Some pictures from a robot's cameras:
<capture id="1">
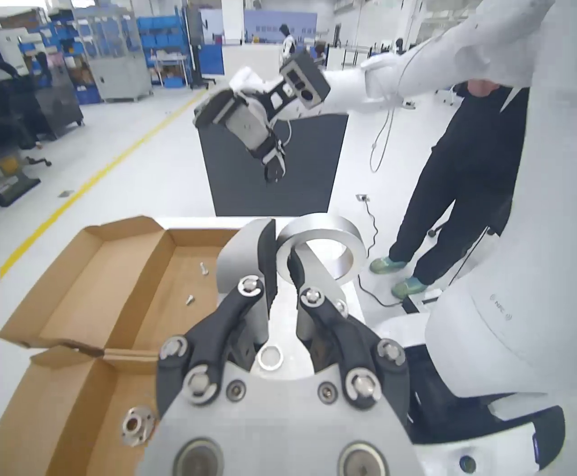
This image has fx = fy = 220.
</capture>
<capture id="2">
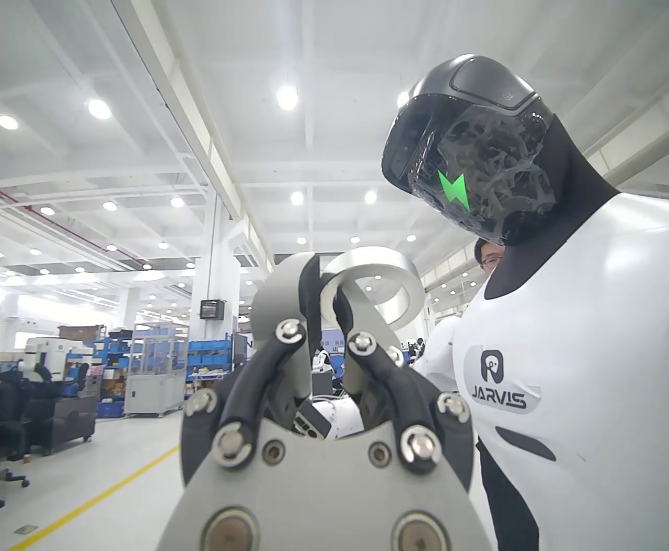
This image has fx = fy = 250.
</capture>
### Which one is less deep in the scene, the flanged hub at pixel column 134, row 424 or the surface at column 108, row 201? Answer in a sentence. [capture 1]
Looking at the flanged hub at pixel column 134, row 424 and the surface at column 108, row 201, what sits nearer the lens is the flanged hub at pixel column 134, row 424.

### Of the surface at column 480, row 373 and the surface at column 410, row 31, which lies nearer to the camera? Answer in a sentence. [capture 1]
Of the surface at column 480, row 373 and the surface at column 410, row 31, nearest the camera position is the surface at column 480, row 373.

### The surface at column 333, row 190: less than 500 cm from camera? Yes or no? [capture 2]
No.

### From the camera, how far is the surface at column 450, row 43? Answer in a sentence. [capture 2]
Looking through the camera, the surface at column 450, row 43 is about 353 cm away.

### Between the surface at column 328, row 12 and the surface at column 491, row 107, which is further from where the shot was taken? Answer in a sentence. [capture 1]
Given the surface at column 491, row 107 and the surface at column 328, row 12, the farther one from the lens is the surface at column 328, row 12.

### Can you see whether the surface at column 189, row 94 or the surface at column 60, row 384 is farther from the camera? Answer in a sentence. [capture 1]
Of the surface at column 189, row 94 and the surface at column 60, row 384, the more remote from the camera is the surface at column 189, row 94.

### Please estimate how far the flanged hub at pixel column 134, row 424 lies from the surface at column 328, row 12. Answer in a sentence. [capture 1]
The surface at column 328, row 12 lies at a distance from the flanged hub at pixel column 134, row 424 of about 784 cm.

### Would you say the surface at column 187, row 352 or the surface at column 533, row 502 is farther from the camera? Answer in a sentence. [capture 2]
Comparing the surface at column 533, row 502 and the surface at column 187, row 352, the more distant object is the surface at column 187, row 352.

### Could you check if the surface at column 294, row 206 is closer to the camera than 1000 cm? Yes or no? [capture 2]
Yes.

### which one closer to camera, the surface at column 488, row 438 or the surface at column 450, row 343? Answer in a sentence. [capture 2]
Comparing the surface at column 488, row 438 with the surface at column 450, row 343, the nearer to the camera is the surface at column 488, row 438.

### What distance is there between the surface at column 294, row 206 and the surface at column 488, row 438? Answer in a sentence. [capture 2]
The estimated distance from the surface at column 488, row 438 to the surface at column 294, row 206 is 675 cm.

